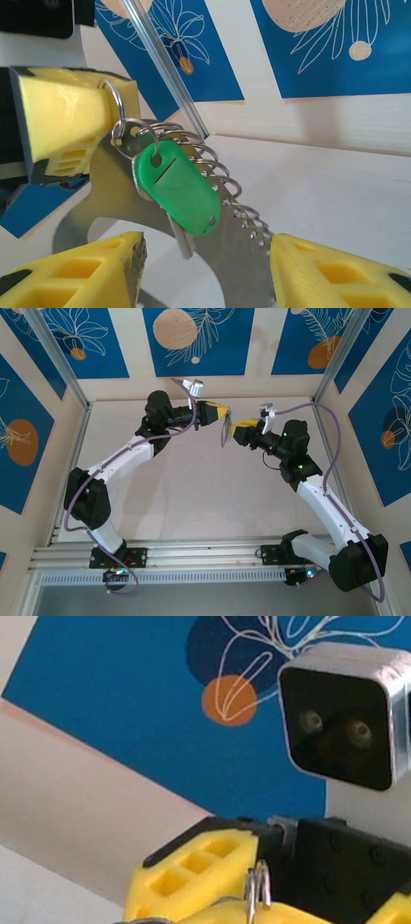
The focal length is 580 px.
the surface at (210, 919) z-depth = 87 millimeters
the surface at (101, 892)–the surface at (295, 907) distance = 583 millimeters
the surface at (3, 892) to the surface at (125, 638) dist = 294 millimeters
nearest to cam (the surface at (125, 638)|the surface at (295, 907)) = the surface at (295, 907)
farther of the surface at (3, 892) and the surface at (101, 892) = the surface at (101, 892)
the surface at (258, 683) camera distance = 635 millimeters
